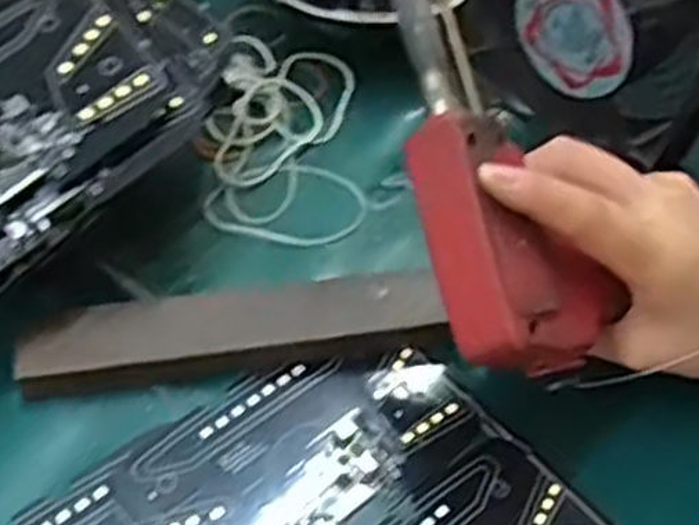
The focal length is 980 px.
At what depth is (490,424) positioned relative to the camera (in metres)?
0.376

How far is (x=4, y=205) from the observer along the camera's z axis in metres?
0.344

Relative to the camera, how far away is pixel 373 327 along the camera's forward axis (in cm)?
38.7

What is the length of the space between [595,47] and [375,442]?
195 millimetres

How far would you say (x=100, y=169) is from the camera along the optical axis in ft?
1.163

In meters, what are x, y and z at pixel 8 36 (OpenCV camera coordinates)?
(-0.125, -0.082, 0.371)

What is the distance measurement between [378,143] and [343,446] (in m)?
0.163

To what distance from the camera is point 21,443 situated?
0.358 m

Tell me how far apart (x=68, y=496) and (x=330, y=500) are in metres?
0.093

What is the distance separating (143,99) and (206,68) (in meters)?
0.032

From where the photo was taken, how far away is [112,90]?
1.176 ft

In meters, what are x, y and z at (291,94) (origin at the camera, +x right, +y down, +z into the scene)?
(-0.027, -0.078, 0.472)

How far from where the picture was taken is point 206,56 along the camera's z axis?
38.4cm

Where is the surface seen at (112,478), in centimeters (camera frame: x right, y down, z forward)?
(-8.5, 7.8, 34.8)

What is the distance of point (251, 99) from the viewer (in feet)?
1.528

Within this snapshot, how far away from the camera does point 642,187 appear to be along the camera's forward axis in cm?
34.7
